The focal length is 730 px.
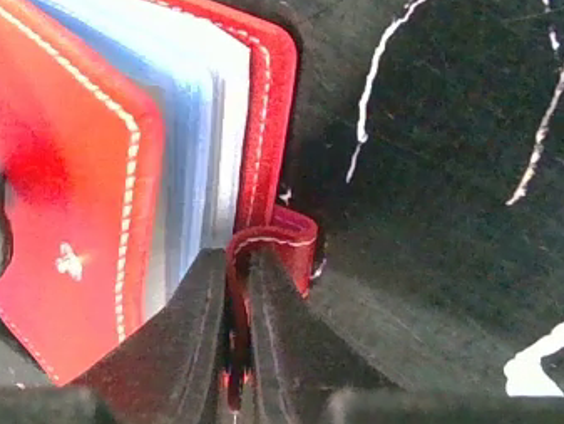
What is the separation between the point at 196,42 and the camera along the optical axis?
0.390 feet

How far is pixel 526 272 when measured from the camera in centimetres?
13.2

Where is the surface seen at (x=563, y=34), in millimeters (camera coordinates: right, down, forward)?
(40, -25, 103)

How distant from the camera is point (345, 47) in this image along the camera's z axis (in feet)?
0.397

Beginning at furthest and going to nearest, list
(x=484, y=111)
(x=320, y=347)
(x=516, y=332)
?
(x=516, y=332) > (x=484, y=111) > (x=320, y=347)

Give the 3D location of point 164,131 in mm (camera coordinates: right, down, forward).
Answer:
(-19, -13, 115)

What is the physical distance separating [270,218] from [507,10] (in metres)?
0.062

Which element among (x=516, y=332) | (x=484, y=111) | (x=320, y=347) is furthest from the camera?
(x=516, y=332)

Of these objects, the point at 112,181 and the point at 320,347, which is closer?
the point at 320,347

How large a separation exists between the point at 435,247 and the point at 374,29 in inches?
1.74

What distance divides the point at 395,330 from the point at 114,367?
0.085 metres

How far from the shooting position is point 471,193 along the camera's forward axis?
12.7 centimetres

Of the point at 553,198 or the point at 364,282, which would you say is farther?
the point at 364,282

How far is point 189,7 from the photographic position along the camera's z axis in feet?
0.420

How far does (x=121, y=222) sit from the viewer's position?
4.92 inches

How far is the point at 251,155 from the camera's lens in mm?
133

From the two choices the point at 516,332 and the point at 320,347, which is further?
the point at 516,332

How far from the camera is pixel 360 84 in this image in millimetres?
124

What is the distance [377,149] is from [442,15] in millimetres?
29

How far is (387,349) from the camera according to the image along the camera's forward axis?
0.532 ft

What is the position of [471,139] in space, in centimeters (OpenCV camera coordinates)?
(3.1, -1.2, 12.0)

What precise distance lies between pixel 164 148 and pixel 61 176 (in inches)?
1.09
